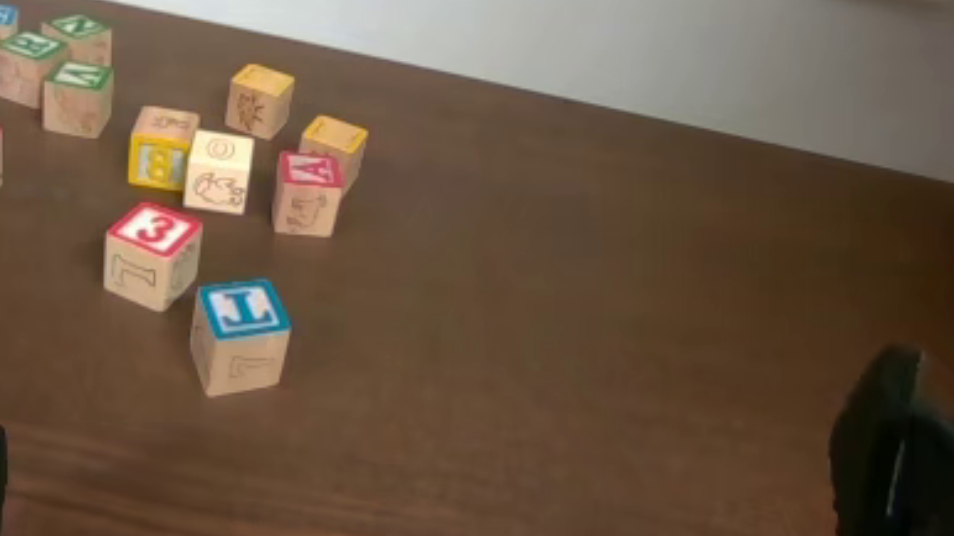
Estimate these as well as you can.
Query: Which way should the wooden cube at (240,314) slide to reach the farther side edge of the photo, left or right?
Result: Right
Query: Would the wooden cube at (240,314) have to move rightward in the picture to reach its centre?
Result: Yes
